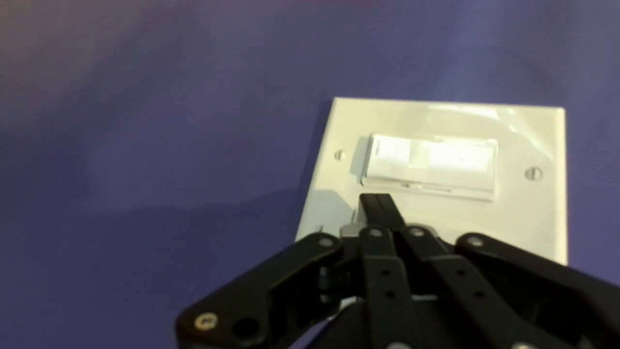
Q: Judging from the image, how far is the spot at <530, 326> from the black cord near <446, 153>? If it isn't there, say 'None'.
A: None
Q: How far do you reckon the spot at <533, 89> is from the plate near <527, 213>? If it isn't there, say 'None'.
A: Around 8.1cm.
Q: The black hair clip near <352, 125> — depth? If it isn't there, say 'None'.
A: None
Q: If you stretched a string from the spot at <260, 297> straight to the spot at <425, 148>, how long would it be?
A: Around 13.3cm.
